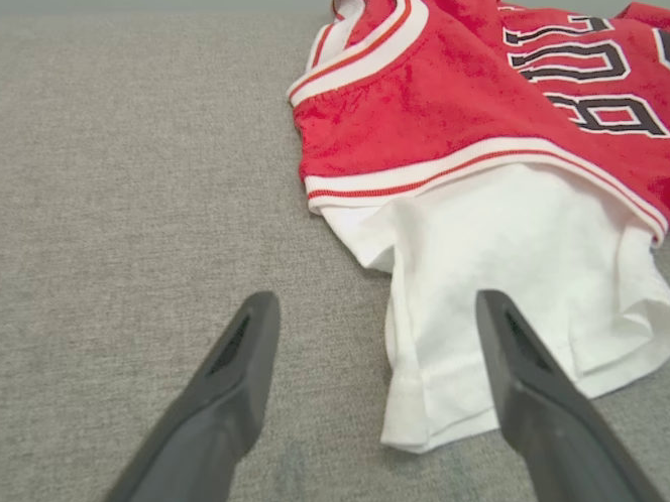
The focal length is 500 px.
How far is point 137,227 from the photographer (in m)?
0.196

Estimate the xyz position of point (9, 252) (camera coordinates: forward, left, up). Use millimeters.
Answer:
(188, 115, -1)

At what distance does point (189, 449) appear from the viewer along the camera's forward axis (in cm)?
7.3

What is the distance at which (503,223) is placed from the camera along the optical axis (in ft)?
0.535

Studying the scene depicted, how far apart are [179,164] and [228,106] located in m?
0.053

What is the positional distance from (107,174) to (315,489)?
0.504 ft

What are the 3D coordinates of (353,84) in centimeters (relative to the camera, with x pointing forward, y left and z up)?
(23.6, -0.9, 7.9)

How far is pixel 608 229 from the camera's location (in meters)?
0.175

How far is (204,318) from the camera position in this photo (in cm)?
17.0

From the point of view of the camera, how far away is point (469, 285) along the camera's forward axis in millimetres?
151

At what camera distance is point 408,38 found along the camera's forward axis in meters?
0.245

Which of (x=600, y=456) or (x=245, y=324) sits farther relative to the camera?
(x=245, y=324)

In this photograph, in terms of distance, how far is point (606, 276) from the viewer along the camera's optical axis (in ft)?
0.544

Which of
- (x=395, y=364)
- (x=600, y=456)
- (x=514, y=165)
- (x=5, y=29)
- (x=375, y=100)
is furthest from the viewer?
(x=5, y=29)

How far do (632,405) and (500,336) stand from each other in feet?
0.344

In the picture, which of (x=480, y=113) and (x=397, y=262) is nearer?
(x=397, y=262)

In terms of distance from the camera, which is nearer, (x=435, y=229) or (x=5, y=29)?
(x=435, y=229)

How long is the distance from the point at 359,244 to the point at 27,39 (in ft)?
0.935

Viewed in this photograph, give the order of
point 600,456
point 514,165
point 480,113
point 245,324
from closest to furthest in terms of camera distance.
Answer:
1. point 600,456
2. point 245,324
3. point 514,165
4. point 480,113

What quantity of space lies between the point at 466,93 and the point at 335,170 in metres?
0.071

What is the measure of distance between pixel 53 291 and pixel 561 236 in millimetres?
174

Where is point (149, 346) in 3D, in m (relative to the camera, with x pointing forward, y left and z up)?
(0.163, 0.057, -0.030)

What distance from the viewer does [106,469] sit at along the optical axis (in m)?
0.141
